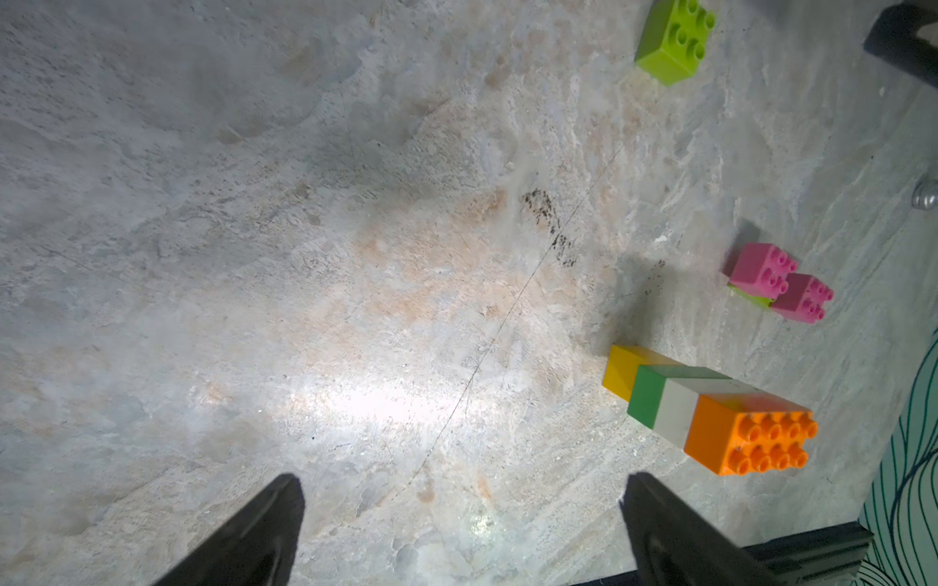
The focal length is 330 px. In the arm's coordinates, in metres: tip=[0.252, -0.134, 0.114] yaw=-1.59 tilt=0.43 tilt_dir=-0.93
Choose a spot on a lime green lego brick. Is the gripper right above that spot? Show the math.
Lime green lego brick: at (679, 25)
Spot straight below the gripper: (401, 355)
Error right in the image ~ 0.164 m
Error up in the image ~ 0.176 m
Image right, in the arm's axes = (cos(yaw), sin(yaw)) = (cos(-1.59), sin(-1.59)) = (-0.019, -1.000)
Image up, in the arm's axes = (-sin(yaw), cos(yaw)) = (1.000, -0.019)
Move = error right * image right + error up * image up = 0.164 * (-0.019, -1.000) + 0.176 * (1.000, -0.019) = (0.173, -0.167) m
Goal = tip + move = (0.252, -0.134) + (0.173, -0.167) = (0.425, -0.301) m
Distance to move = sqrt(0.173**2 + (-0.167)**2) = 0.240 m
Lined up (within 0.02 m)? 0.240 >= 0.02, so no
